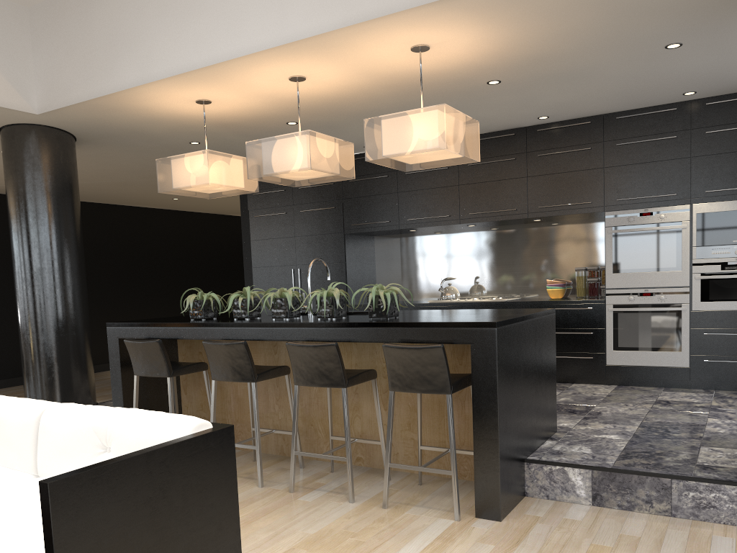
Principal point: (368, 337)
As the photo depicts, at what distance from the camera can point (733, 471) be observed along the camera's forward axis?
336 cm

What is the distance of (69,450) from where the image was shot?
2784 mm

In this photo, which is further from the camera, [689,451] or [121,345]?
[121,345]

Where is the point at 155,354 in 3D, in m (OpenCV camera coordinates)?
(-1.51, 0.12, 4.51)

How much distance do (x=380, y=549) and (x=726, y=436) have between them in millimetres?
2451

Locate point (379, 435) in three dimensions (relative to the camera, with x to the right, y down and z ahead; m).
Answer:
(0.07, 0.63, 4.12)

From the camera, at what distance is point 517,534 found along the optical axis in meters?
3.21

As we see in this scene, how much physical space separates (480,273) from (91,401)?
4305mm

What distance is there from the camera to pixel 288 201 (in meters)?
7.71

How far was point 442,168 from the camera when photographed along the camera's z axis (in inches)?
261

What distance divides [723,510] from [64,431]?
10.5 feet

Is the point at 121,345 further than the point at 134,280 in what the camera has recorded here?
No

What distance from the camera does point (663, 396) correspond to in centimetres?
540

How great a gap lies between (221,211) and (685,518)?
414 inches

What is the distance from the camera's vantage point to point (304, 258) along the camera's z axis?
7.68 metres

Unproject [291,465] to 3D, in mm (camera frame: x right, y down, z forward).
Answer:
(-480, 802, 3982)

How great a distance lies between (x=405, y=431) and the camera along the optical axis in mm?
4294

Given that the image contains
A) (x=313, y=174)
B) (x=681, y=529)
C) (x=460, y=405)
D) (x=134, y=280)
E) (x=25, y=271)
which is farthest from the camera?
(x=134, y=280)

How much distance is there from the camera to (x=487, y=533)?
10.7 feet

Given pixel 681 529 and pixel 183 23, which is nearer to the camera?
pixel 681 529

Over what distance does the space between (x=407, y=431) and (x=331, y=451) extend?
1.93 ft

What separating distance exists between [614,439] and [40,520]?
130 inches

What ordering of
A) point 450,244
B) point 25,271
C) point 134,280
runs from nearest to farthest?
point 25,271
point 450,244
point 134,280
